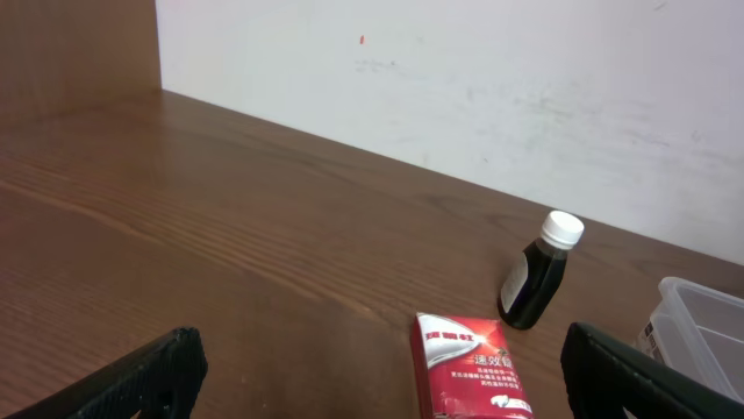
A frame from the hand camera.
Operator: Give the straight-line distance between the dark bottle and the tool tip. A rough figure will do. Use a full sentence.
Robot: The Euclidean distance from the gripper fingertips to the dark bottle is 273 millimeters.
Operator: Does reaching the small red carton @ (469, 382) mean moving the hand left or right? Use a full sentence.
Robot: To reach the small red carton, the hand has to go right.
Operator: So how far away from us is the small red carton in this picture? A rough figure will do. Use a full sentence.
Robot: Looking through the camera, the small red carton is about 248 millimeters away.
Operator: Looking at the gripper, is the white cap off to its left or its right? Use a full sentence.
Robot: The side of the gripper that the white cap is on is the right.
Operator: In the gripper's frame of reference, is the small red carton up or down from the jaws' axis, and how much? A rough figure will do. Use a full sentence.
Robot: Measured in the wrist cam image, the small red carton's vertical distance from the end effector's aim line is 139 millimeters down.
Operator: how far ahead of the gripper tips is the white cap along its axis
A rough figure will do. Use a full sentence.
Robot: In the pointing direction, the distance still to close between the jaws and the white cap is 201 millimeters.
